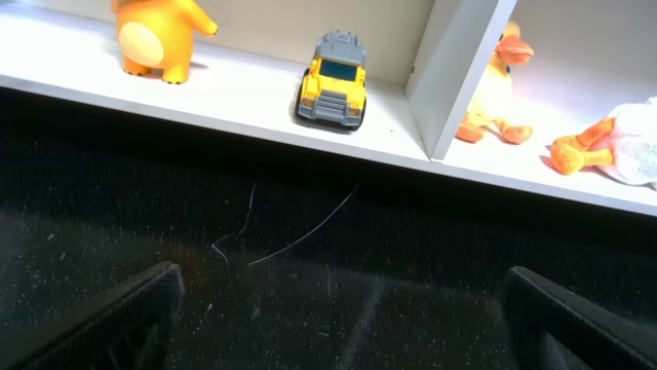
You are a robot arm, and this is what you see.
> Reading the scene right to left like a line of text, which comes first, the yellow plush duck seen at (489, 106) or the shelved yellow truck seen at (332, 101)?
the yellow plush duck
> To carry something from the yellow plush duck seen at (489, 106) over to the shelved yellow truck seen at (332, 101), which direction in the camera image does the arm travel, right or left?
left
